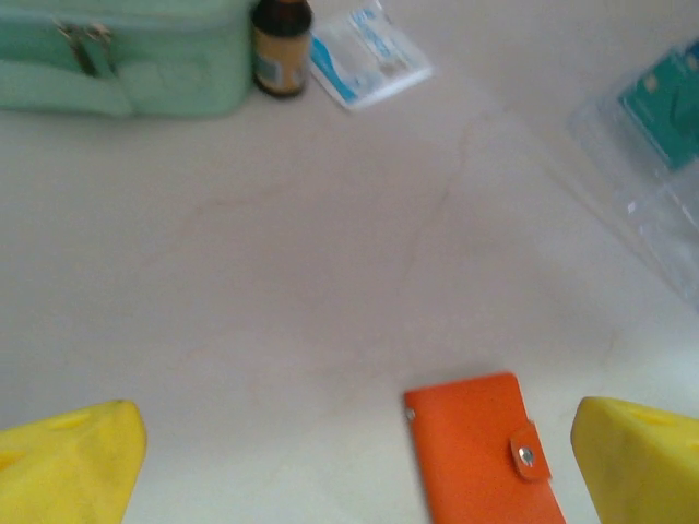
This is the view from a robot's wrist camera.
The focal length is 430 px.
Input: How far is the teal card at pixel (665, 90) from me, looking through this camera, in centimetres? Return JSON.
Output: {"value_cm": 35.1}
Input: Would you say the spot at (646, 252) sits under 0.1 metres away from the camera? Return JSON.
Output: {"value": false}
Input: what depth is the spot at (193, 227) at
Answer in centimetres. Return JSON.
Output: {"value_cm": 30.0}
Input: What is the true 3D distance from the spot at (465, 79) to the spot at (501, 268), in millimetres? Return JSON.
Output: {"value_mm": 188}
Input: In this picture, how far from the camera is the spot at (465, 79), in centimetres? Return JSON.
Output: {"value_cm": 39.7}
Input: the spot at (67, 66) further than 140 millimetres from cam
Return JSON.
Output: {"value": true}
